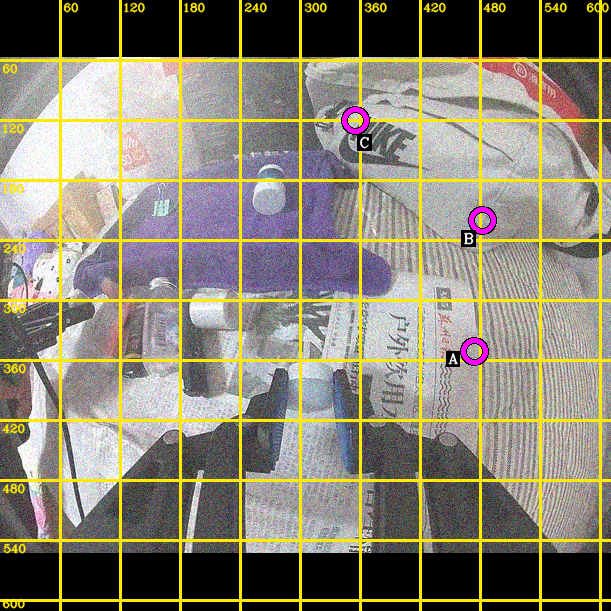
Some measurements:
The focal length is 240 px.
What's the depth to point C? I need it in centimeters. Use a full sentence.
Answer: In this image, the depth of point C is roughly 21.2 centimetres.
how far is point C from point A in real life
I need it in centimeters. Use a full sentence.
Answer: Measured point to point, point A and point C are 28.7 centimetres apart.
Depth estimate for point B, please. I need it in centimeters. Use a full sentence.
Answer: From where the picture was taken, point B is about 16.3 centimetres away.
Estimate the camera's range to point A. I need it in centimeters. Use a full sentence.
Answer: The distance between the camera and point A comes out to 14.2 centimetres.
